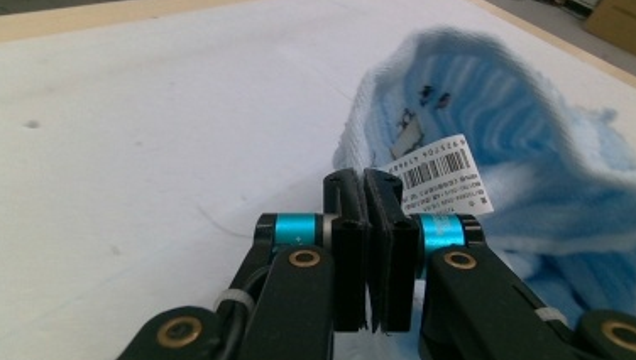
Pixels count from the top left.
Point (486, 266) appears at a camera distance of 6.8 centimetres.
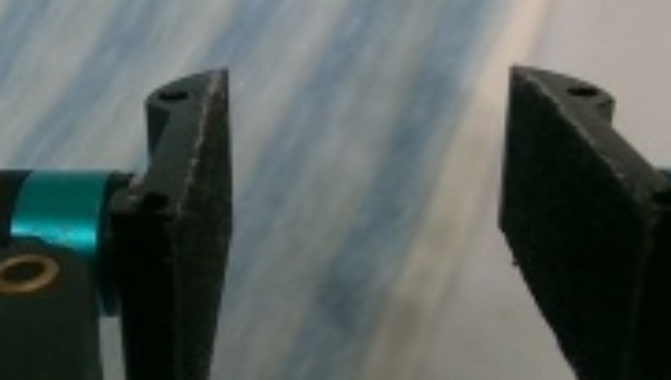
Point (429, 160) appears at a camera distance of 13.8 centimetres.
